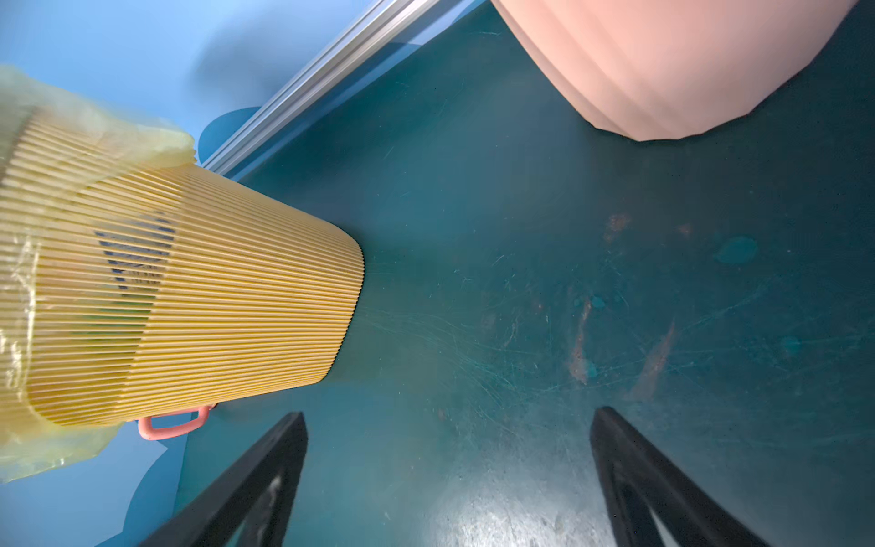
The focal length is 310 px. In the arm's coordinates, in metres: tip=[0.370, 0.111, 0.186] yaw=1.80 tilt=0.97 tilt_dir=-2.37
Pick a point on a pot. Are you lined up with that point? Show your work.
Pot: at (662, 70)
Going straight down, the gripper lands at: (577, 386)
Error right in the image ~ 0.081 m
Error up in the image ~ 0.141 m
Image right, in the arm's axes = (cos(yaw), sin(yaw)) = (cos(1.80), sin(1.80)) = (-0.227, 0.974)
Image up, in the arm's axes = (-sin(yaw), cos(yaw)) = (-0.974, -0.227)
Move = error right * image right + error up * image up = 0.081 * (-0.227, 0.974) + 0.141 * (-0.974, -0.227) = (-0.156, 0.047) m
Target = tip + move = (0.370, 0.111) + (-0.156, 0.047) = (0.214, 0.158) m
Length of the move = sqrt((-0.156)**2 + 0.047**2) = 0.163 m
Lined up (within 0.02 m)? 0.163 >= 0.02, so no
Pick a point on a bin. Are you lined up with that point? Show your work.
Bin: at (213, 293)
Going straight down, the gripper lands at: (577, 386)
Error right in the image ~ -0.249 m
Error up in the image ~ 0.068 m
Image right, in the arm's axes = (cos(yaw), sin(yaw)) = (cos(1.80), sin(1.80)) = (-0.227, 0.974)
Image up, in the arm's axes = (-sin(yaw), cos(yaw)) = (-0.974, -0.227)
Move = error right * image right + error up * image up = -0.249 * (-0.227, 0.974) + 0.068 * (-0.974, -0.227) = (-0.010, -0.258) m
Target = tip + move = (0.370, 0.111) + (-0.010, -0.258) = (0.360, -0.147) m
Length of the move = sqrt((-0.010)**2 + (-0.258)**2) = 0.258 m
Lined up (within 0.02 m)? 0.258 >= 0.02, so no
